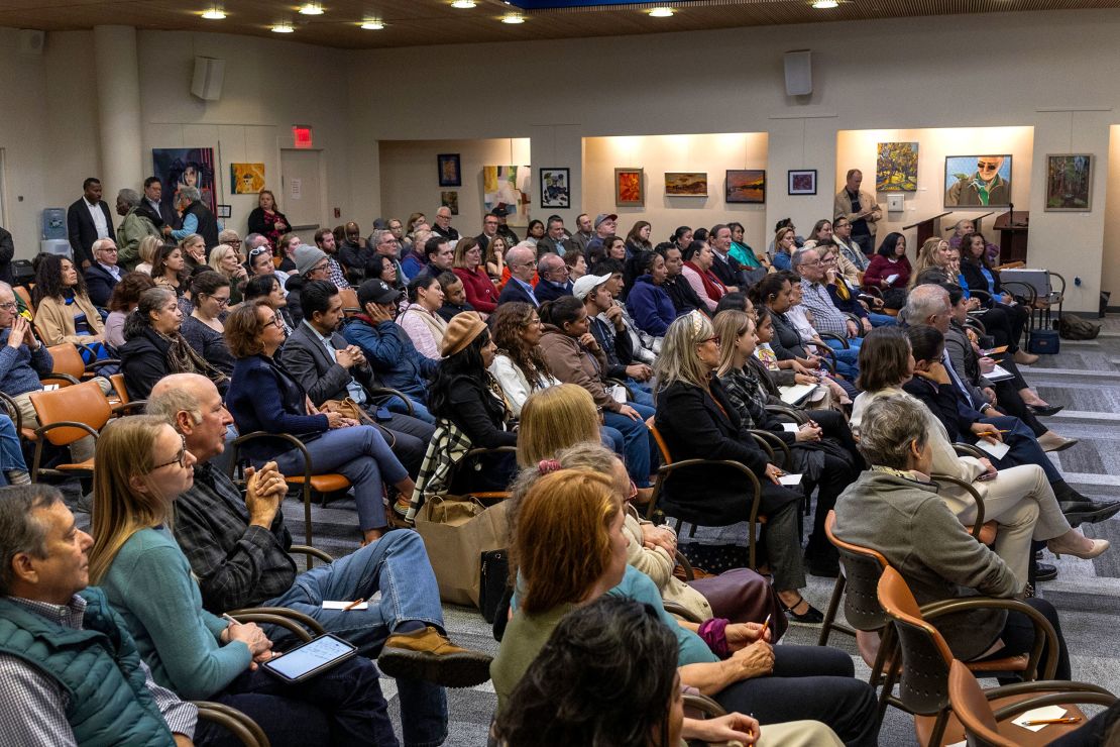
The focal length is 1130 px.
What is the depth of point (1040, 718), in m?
2.875
